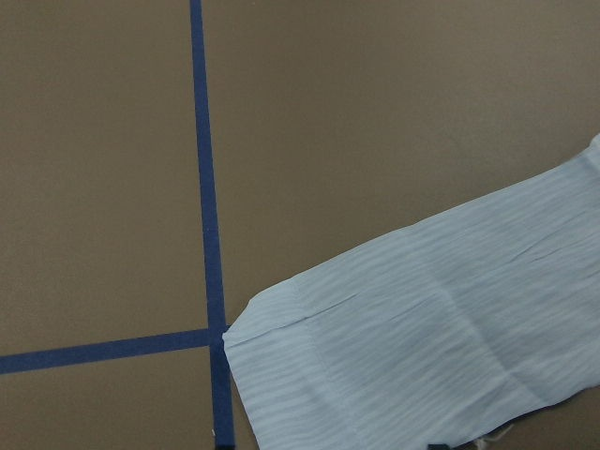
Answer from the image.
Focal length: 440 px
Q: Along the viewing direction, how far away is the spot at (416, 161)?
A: Roughly 30.9 cm from the viewpoint.
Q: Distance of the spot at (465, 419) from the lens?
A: The spot at (465, 419) sits about 22.7 cm away.
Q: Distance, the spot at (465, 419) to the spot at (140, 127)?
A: Estimated: 27.8 cm.
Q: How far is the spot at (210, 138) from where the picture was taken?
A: About 31.1 cm.
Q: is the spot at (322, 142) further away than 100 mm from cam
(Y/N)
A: Y
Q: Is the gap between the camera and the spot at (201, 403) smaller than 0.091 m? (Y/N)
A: N
